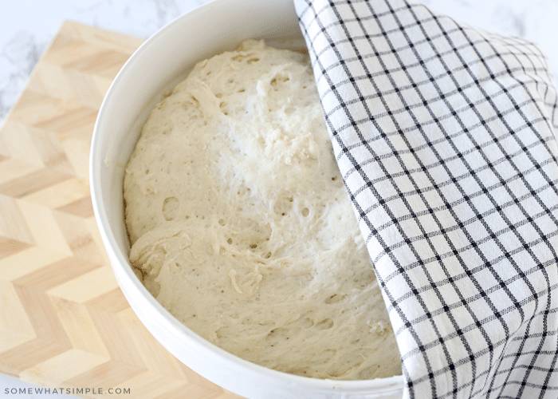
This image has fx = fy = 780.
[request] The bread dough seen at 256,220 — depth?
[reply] Roughly 51.5 cm from the viewpoint.
